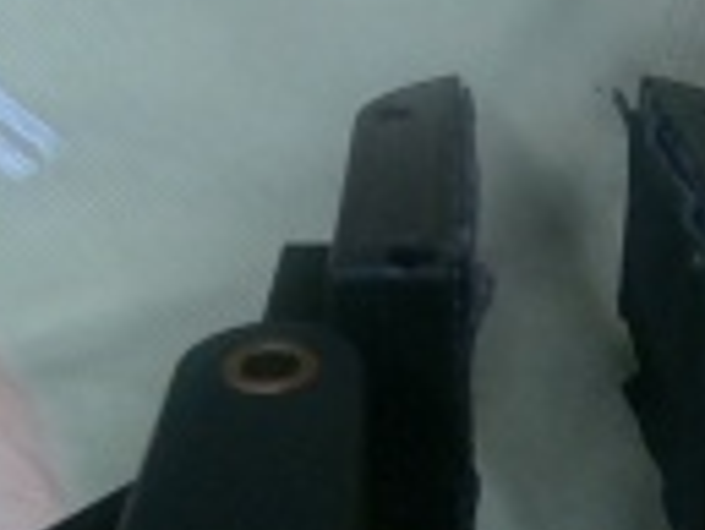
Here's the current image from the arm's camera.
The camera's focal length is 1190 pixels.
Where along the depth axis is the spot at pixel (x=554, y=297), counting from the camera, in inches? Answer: about 4in
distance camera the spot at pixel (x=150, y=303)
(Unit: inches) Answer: about 4in
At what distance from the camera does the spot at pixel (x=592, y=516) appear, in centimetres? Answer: about 9cm
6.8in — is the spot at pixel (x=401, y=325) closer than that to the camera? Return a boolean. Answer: true
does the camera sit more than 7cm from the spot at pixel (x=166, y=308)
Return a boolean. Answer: true
